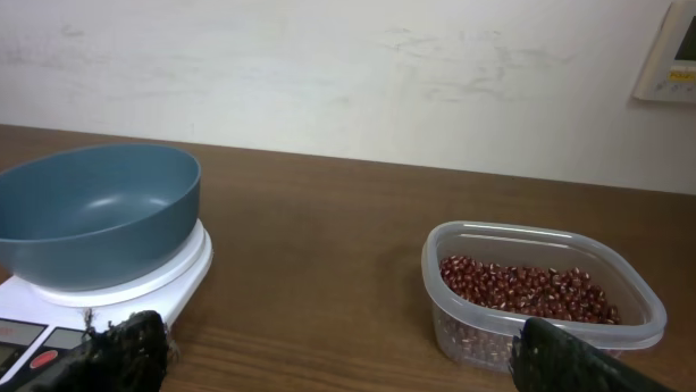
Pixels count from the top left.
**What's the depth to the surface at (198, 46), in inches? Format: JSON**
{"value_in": 22.8}

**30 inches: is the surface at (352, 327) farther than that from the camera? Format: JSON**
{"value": false}

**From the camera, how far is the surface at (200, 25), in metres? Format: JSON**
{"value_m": 0.564}

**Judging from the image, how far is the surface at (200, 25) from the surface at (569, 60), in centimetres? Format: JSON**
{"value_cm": 54.7}

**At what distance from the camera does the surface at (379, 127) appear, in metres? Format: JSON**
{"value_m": 0.601}

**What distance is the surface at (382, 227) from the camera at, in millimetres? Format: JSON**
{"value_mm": 452}

